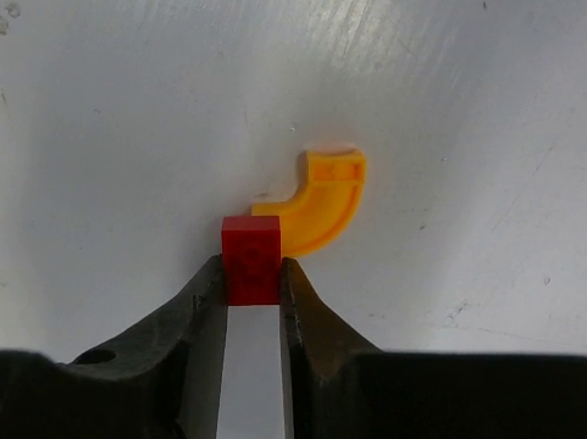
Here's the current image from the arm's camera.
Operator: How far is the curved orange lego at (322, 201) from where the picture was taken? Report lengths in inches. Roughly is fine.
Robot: 6 inches
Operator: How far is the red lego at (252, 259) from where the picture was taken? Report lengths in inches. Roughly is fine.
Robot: 5 inches
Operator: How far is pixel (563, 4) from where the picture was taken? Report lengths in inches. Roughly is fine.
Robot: 5 inches
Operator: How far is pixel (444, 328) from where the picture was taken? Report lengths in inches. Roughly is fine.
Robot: 7 inches
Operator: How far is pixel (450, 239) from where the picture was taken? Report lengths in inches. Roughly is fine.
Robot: 6 inches
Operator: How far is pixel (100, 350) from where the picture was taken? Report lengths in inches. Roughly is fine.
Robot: 3 inches
